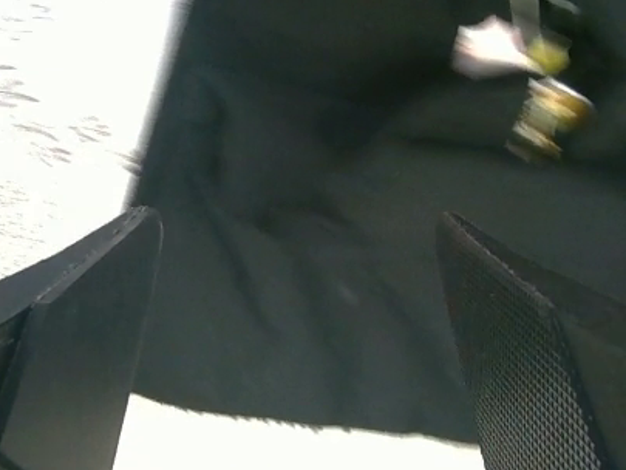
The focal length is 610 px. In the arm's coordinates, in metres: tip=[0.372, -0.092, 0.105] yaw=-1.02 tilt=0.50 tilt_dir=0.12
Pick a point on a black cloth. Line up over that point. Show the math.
Black cloth: pixel (316, 138)
Where the gripper would land: (244, 106)
Gap right in the image ≈ 0.027 m
Gap up in the image ≈ -0.015 m
Image right, in the arm's axes = (cos(yaw), sin(yaw)) = (cos(-1.02), sin(-1.02)) = (0.523, -0.852)
Image up, in the arm's axes = (-sin(yaw), cos(yaw)) = (0.852, 0.523)
Move = gap right × image right + gap up × image up = 0.027 × (0.523, -0.852) + (-0.015) × (0.852, 0.523) = (0.001, -0.031) m
Goal = tip + move = (0.372, -0.092) + (0.001, -0.031) = (0.373, -0.123) m
Distance to move = √(0.001² + (-0.031)²) = 0.031 m
Already lined up (within 0.02 m)? 0.031 ≥ 0.02, so no
